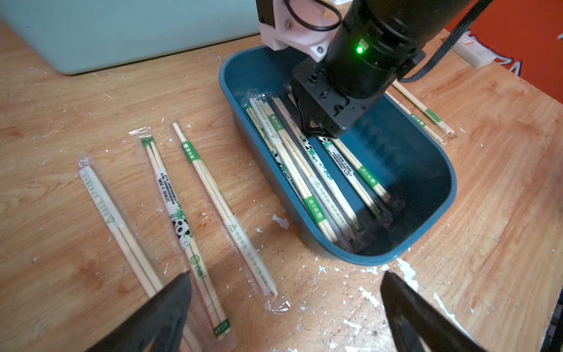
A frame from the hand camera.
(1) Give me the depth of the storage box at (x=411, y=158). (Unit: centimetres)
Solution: ~22.3 centimetres
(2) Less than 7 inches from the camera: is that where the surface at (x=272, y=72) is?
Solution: no
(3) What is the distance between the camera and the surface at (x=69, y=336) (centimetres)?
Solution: ~14.2 centimetres
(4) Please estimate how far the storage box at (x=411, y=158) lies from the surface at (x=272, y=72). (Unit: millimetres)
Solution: ~198 millimetres
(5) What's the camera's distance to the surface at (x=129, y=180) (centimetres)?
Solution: ~20.1 centimetres
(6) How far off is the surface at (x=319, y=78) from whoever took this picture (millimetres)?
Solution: ~178 millimetres
